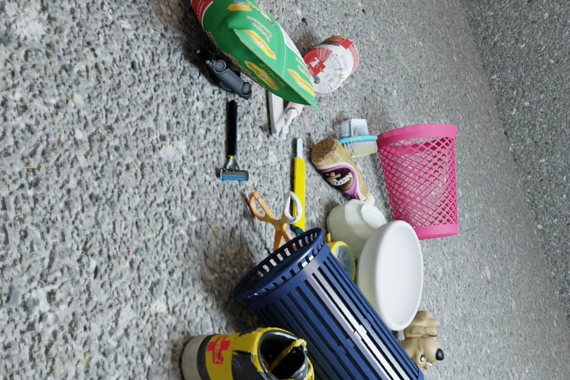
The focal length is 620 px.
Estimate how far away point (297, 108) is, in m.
1.058
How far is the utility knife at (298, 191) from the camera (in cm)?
102.6
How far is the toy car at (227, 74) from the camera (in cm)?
91.0
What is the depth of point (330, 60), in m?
1.159
